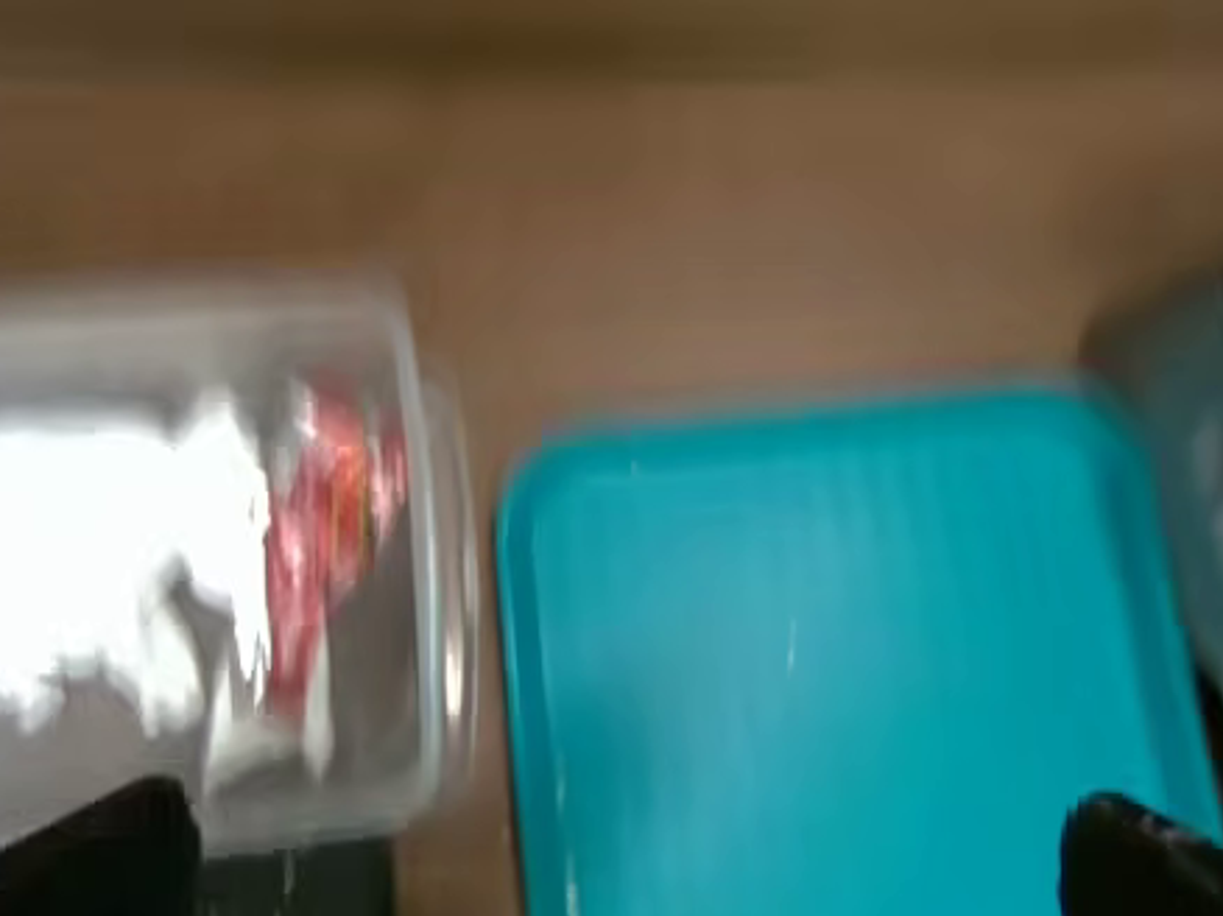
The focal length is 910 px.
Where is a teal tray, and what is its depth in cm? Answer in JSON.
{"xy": [839, 624], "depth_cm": 41.9}
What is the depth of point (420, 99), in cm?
46.2
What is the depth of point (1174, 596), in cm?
42.0
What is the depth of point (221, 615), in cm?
38.0
